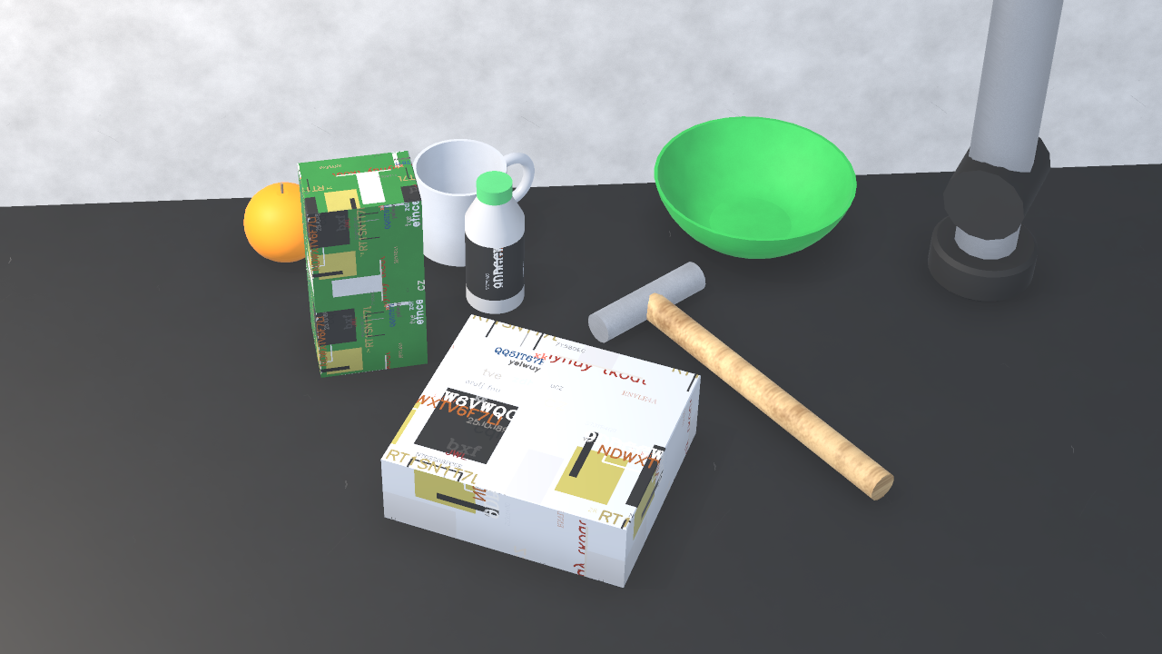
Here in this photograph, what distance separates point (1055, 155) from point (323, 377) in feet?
3.407

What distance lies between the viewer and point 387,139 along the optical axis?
2.253m

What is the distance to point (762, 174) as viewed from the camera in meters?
1.881

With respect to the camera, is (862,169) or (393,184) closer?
(393,184)

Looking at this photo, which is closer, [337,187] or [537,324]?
[337,187]

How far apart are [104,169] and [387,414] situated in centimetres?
73.5

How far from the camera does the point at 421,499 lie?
1.542m

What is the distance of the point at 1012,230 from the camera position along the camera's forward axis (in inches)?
67.66

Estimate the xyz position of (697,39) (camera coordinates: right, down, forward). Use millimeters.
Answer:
(126, -310, 2201)

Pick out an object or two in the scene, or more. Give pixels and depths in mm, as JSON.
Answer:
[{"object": "box", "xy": [542, 449], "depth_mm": 1540}]

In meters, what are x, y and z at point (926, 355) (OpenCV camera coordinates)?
(0.291, 0.024, 1.724)

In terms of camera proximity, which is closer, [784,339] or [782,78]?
[784,339]

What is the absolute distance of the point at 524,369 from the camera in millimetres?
1605

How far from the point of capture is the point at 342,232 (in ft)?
5.217

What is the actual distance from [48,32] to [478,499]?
2.899ft

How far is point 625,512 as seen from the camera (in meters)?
1.494

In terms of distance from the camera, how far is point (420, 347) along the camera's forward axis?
5.537 ft

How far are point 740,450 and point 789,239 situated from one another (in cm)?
21.2
